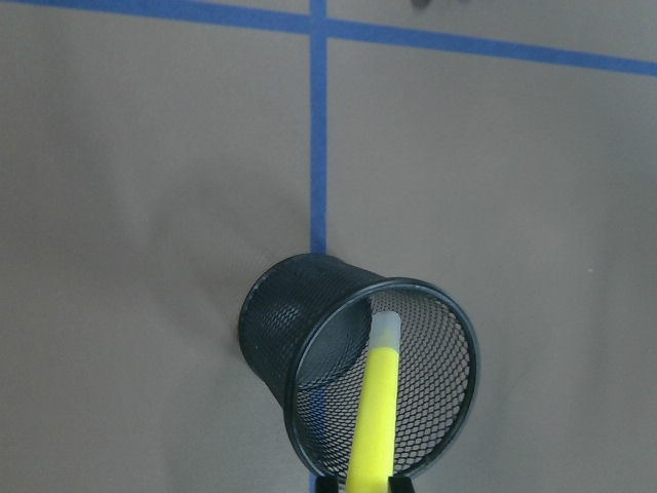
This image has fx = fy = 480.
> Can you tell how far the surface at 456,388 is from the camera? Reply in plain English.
Roughly 9.2 inches from the viewpoint.
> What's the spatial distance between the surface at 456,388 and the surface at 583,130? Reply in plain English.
About 9.1 inches apart.
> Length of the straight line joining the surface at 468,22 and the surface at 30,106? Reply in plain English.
roughly 9.9 inches
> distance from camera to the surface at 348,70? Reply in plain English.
I'd say 10.8 inches.
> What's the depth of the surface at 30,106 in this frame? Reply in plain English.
Close to 8.5 inches.
